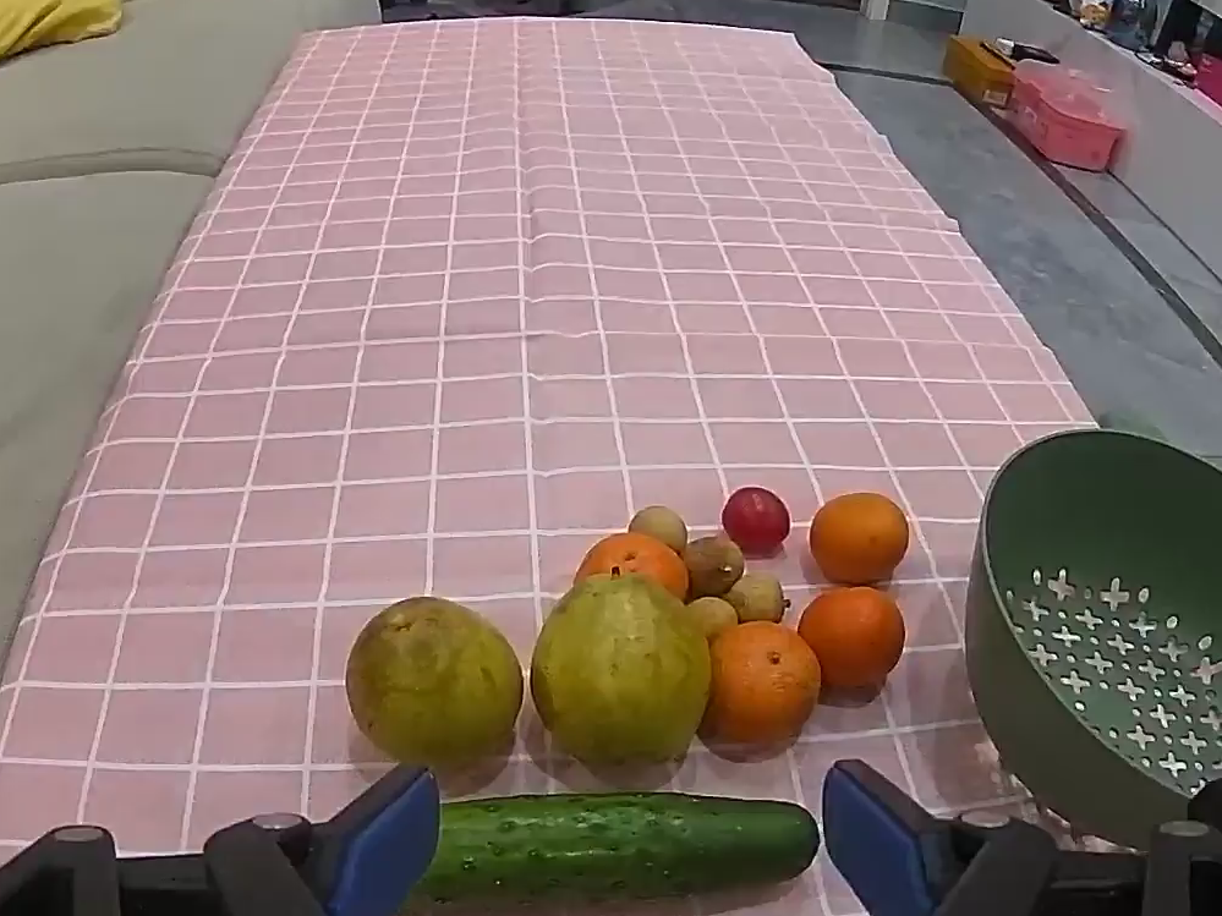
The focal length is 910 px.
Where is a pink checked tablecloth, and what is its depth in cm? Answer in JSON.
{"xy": [529, 261], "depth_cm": 57.9}
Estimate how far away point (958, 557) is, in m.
0.43
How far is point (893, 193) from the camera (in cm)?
70.6
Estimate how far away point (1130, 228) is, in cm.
171.0
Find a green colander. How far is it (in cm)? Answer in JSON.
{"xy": [1165, 640], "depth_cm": 40.0}
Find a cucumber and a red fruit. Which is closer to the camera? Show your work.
Cucumber: at (620, 848), depth ≈ 28.3 cm
Red fruit: at (755, 520), depth ≈ 41.2 cm
Comparison: 28.3 < 41.2
Closer to the camera: cucumber
